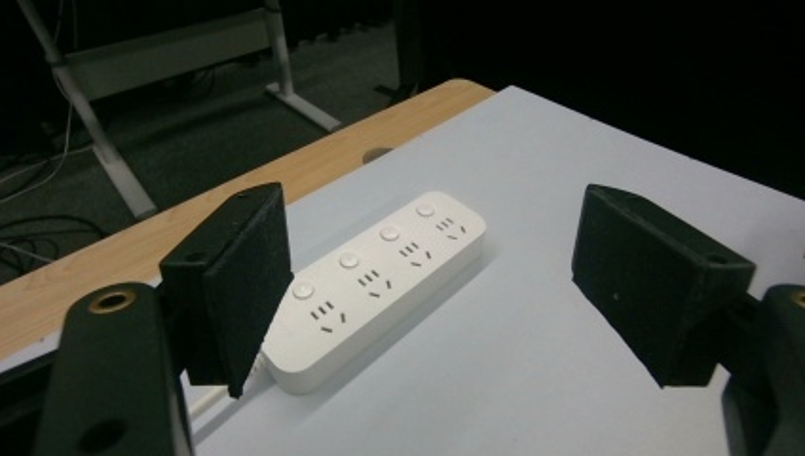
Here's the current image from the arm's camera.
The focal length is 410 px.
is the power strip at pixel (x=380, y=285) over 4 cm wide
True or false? true
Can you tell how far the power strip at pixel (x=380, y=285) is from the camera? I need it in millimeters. about 300 mm
